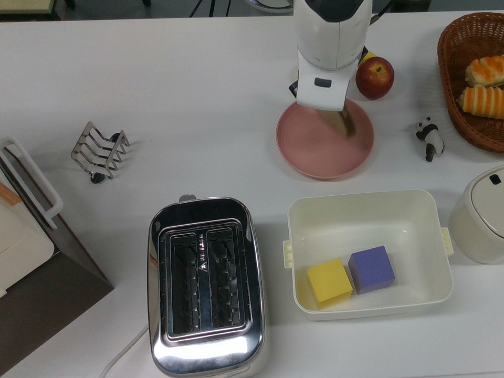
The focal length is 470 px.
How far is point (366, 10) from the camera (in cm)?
47.7
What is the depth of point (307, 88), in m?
0.604
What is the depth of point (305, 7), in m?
0.469
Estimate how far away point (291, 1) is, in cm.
54.3
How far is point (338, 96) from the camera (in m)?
0.604
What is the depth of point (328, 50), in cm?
52.3
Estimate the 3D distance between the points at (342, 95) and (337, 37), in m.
0.118
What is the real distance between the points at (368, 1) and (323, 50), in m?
0.078
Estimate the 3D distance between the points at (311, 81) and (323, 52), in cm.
7.1
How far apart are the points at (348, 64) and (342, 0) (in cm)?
12.9
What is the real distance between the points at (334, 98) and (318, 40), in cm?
11.1
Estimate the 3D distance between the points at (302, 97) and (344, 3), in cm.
16.5
